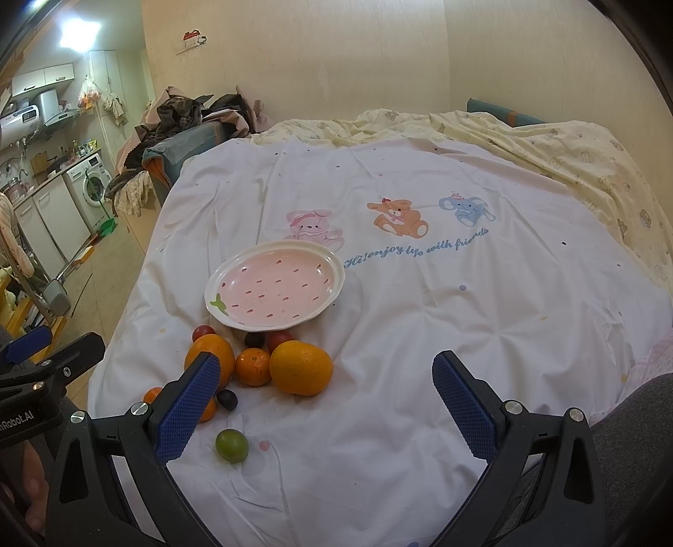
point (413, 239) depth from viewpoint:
16.6 in
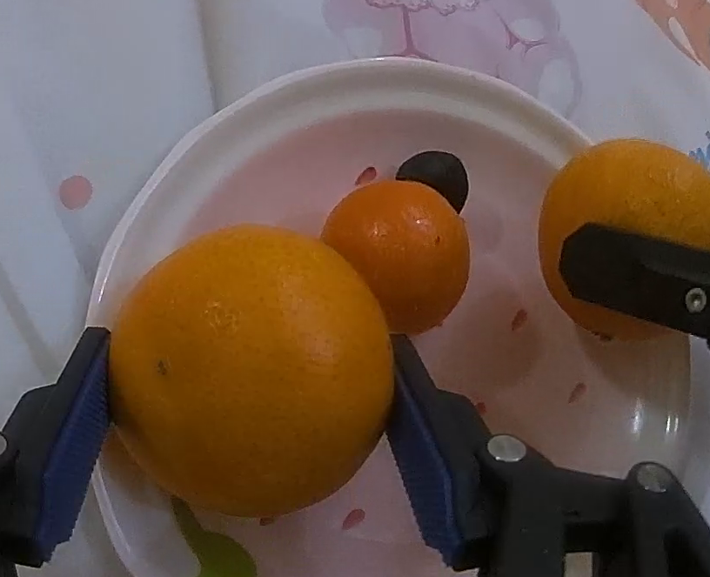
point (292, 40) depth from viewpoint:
6.6 in
